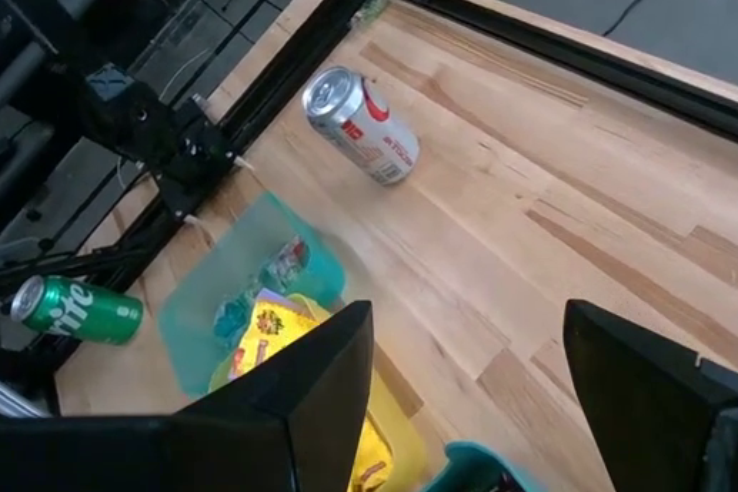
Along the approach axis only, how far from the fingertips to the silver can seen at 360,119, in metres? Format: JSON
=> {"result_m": 0.329}
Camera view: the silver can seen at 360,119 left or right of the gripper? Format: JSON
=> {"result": "left"}
